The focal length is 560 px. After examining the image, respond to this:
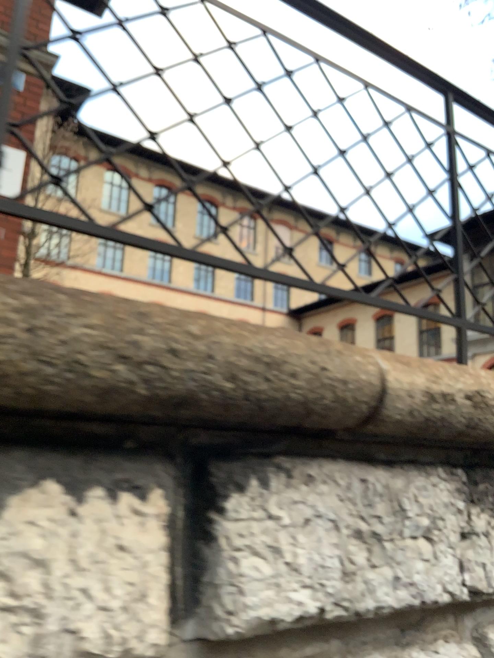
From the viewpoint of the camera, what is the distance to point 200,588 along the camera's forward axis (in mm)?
1014

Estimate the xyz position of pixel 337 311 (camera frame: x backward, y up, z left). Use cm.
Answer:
(-145, 3, -24)

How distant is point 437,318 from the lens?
1634 millimetres

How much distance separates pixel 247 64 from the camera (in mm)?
1415

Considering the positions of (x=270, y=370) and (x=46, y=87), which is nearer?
(x=270, y=370)

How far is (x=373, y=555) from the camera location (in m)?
1.19

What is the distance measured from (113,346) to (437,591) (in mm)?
944

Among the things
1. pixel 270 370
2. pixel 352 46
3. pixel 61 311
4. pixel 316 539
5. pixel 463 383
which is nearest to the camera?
pixel 61 311

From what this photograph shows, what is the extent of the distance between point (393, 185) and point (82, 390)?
119 cm

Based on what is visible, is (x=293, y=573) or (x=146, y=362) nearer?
(x=146, y=362)

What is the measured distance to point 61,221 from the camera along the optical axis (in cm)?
112

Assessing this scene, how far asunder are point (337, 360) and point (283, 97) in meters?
0.75

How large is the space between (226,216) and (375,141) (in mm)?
630

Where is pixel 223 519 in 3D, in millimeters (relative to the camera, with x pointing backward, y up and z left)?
(-1043, -370, 42)

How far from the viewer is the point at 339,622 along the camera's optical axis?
3.99 feet

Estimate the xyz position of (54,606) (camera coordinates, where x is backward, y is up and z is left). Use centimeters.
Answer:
(-83, -43, 29)

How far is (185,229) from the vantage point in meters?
1.22

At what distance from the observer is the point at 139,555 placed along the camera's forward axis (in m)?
0.93

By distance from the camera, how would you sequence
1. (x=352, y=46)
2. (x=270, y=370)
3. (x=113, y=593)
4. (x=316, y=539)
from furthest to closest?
(x=352, y=46) → (x=316, y=539) → (x=270, y=370) → (x=113, y=593)

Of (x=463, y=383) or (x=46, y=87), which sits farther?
(x=463, y=383)

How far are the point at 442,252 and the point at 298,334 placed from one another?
0.83 metres

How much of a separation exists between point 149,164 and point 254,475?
2.25ft

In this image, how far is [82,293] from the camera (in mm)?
879
